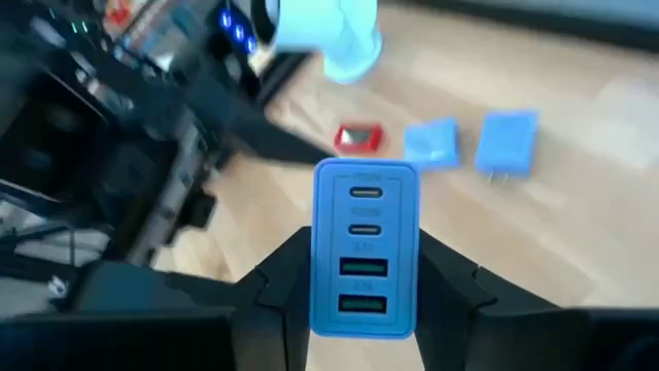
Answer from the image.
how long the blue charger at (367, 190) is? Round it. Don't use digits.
Five centimetres.

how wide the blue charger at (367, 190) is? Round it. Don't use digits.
Three centimetres.

